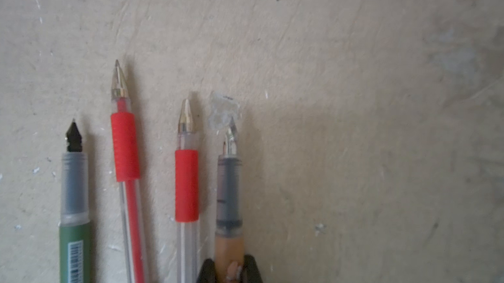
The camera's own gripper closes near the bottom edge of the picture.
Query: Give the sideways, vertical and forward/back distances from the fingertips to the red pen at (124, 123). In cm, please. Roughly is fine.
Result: 5 left, 5 up, 3 forward
